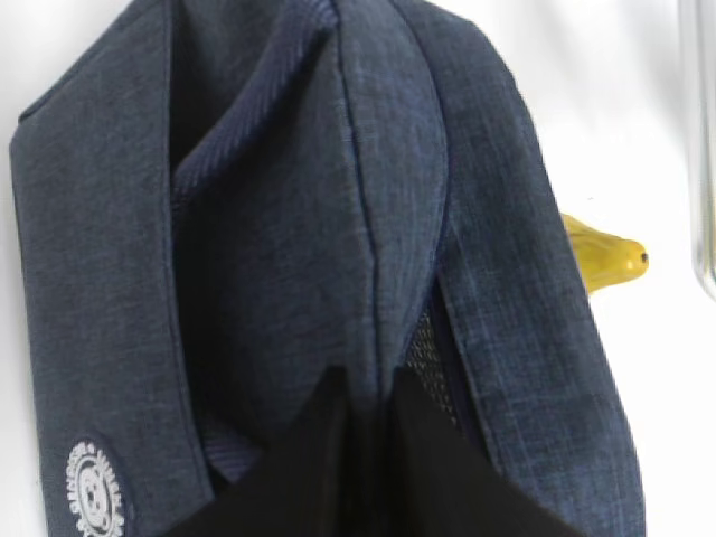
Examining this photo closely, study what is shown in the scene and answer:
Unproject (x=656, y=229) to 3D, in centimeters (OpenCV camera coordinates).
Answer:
(22.8, -1.5, 42.4)

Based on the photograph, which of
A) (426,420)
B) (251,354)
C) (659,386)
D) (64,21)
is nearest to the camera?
(426,420)

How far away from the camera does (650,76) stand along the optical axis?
1.488ft

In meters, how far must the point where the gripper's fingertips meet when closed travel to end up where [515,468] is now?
0.04

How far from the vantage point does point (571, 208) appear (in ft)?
1.29

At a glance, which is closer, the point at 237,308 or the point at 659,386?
the point at 237,308

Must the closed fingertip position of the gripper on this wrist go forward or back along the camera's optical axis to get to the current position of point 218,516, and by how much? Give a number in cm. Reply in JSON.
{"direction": "back", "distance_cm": 5.5}

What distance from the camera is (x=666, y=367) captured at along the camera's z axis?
0.40m

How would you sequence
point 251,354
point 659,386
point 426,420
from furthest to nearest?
point 659,386, point 251,354, point 426,420

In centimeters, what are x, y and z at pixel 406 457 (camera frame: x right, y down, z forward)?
(0.7, 3.2, 8.4)

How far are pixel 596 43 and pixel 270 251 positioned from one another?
408 millimetres

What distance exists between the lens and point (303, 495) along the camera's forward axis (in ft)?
0.23

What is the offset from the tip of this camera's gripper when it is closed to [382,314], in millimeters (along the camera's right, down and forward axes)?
(2, -23, -19)

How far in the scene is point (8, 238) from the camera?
0.790ft

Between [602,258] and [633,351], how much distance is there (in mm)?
112

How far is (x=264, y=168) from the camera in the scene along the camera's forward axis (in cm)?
12.5

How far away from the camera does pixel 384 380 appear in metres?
0.10

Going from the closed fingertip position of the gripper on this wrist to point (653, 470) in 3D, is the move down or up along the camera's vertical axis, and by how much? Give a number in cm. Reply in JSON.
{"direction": "down", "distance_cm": 11.5}

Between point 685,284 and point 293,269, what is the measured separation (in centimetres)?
40.5

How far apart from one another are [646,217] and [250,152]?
382 mm

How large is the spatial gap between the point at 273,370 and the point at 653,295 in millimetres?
372

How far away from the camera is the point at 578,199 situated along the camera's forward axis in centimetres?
39.8

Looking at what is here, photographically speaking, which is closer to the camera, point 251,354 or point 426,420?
point 426,420

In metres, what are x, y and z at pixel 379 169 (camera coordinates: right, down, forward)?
(0.004, -0.016, 0.106)

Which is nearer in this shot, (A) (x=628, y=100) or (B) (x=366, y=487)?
(B) (x=366, y=487)

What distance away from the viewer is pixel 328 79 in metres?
0.11
